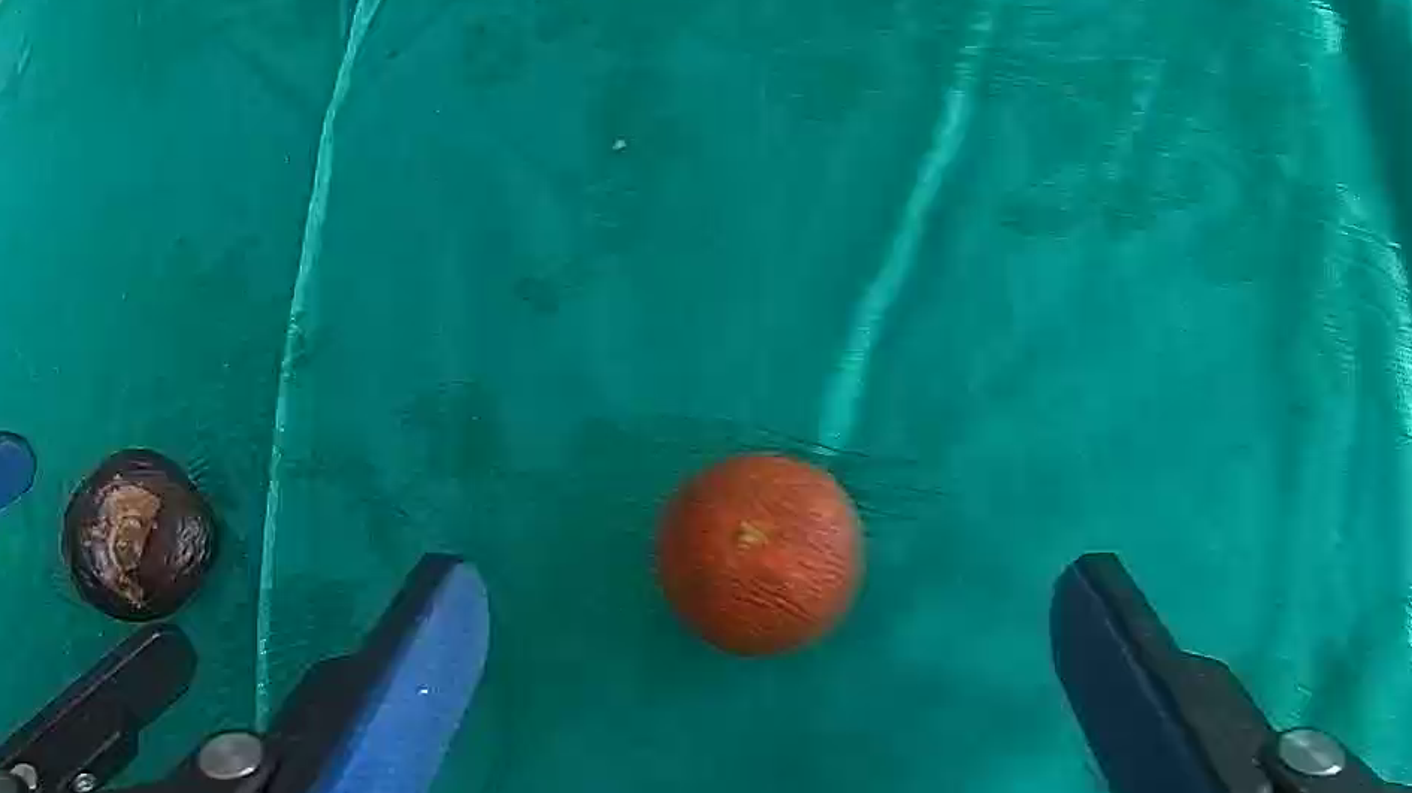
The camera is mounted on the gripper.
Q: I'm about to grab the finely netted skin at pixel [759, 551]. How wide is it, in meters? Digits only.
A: 0.031
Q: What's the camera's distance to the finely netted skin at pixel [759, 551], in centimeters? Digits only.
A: 12.8
